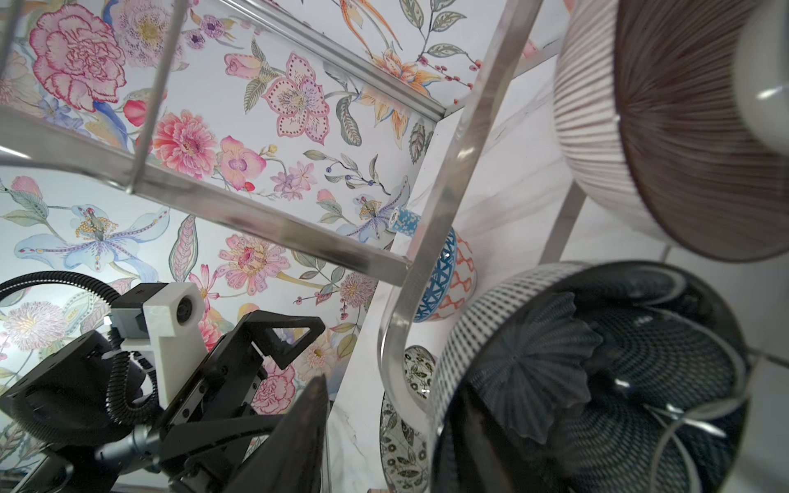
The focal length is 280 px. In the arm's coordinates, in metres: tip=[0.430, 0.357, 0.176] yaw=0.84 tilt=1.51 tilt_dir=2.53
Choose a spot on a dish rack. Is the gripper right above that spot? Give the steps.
Dish rack: pixel (64, 151)
Where the gripper would land: (580, 446)
Offset right in the image: about 0.008 m, after correcting for the viewing angle (in raw pixels, the point is left of the landing spot)
Offset up in the image: about 0.042 m
Image right, in the arm's axes = (cos(yaw), sin(yaw)) = (cos(0.84), sin(0.84)) = (0.667, 0.745)
Image up, in the arm's axes = (-sin(yaw), cos(yaw)) = (-0.745, 0.667)
Move = offset right * image right + offset up * image up = 0.008 * (0.667, 0.745) + 0.042 * (-0.745, 0.667) = (-0.026, 0.034) m
New position = tip + move = (0.430, 0.357) + (-0.026, 0.034) = (0.404, 0.391) m
Length of the move = sqrt((-0.026)^2 + 0.034^2) = 0.043 m
Lined up (within 0.02 m)? 0.043 >= 0.02, so no
